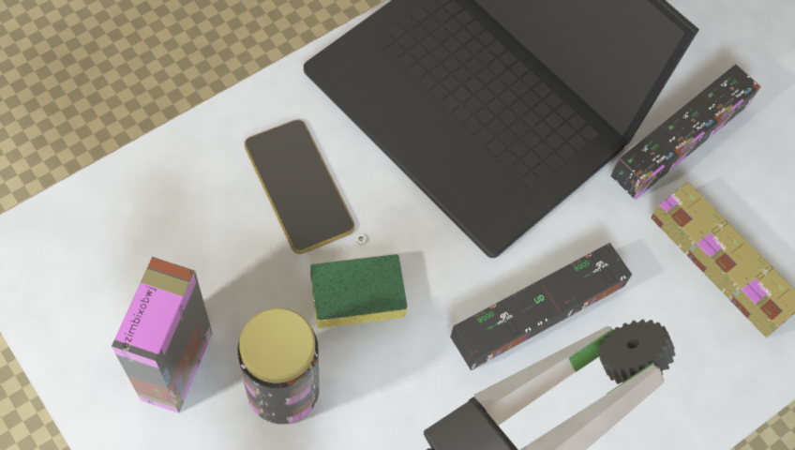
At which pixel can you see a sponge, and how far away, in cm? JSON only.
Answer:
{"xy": [358, 291], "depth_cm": 119.0}

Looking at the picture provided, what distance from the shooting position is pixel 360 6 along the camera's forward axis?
211.1 centimetres

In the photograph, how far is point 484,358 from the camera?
117.8 cm

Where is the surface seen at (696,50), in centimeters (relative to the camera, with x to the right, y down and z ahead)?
(36.3, -21.3, 138.1)

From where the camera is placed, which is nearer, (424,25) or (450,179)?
(450,179)

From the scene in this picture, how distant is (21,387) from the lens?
1775 mm

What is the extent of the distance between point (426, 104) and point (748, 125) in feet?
1.256

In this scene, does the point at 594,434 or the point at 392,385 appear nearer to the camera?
the point at 594,434

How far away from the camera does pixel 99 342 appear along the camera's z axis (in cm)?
118.5

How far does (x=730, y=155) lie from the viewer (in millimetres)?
1322

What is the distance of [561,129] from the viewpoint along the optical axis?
130.8 centimetres

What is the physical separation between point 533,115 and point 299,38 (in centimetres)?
85.8

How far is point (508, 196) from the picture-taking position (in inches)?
49.98

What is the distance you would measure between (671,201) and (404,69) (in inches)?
13.47

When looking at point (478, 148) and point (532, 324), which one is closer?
point (532, 324)

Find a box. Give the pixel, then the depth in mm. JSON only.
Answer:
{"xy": [540, 306], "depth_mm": 1190}

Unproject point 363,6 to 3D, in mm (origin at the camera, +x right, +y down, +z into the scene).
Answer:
(-64, -407, 2112)

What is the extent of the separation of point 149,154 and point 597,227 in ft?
1.676

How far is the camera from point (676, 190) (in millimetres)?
1256
